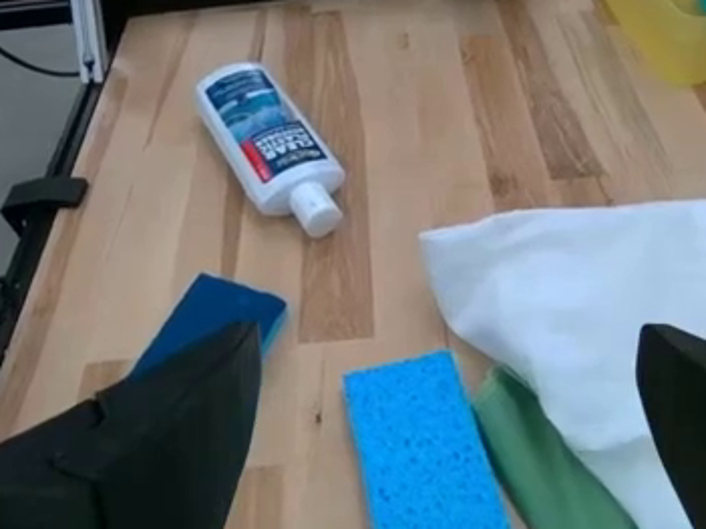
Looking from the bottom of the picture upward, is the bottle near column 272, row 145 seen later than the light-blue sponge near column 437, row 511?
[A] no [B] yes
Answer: [B] yes
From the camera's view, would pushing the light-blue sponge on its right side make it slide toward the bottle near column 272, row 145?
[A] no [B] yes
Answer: [B] yes
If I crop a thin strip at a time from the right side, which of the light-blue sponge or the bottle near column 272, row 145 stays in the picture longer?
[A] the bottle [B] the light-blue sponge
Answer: [A] the bottle
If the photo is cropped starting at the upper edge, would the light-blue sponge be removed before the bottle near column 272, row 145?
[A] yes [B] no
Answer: [B] no
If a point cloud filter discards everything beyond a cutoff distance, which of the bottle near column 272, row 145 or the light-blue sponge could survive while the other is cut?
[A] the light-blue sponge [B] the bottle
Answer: [A] the light-blue sponge
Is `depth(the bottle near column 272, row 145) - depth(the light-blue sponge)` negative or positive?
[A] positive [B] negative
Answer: [A] positive
